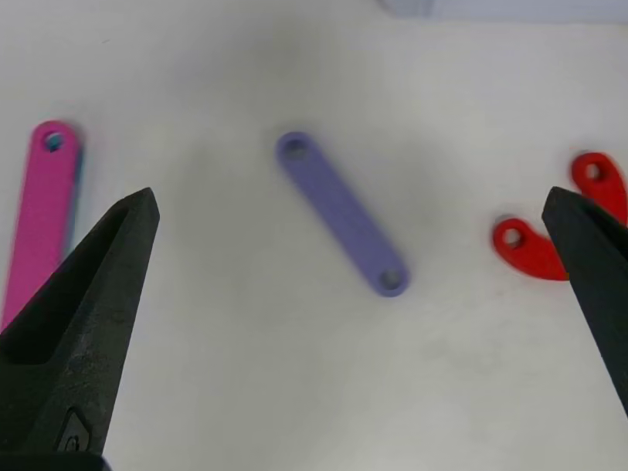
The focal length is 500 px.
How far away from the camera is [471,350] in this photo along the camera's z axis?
0.747 ft

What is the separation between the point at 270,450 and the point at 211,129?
0.149 meters

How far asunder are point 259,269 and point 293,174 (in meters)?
0.046

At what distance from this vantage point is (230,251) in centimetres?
22.9

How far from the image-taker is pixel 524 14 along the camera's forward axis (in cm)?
24.1

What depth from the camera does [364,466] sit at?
223mm

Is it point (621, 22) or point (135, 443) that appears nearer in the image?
point (135, 443)

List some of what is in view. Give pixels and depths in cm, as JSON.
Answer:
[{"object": "purple strip", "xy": [341, 213], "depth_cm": 22.4}]

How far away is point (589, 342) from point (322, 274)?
12.8 centimetres

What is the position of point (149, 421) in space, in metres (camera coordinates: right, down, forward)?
(-0.073, 0.083, 0.222)

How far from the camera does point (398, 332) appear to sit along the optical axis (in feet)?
0.747

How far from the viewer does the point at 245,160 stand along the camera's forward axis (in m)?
0.233

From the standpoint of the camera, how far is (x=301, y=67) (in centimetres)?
23.7

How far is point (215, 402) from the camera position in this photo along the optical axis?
0.224m

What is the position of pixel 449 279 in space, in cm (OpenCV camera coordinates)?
(6.2, 2.0, 23.0)

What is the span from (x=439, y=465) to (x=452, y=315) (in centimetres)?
6.7
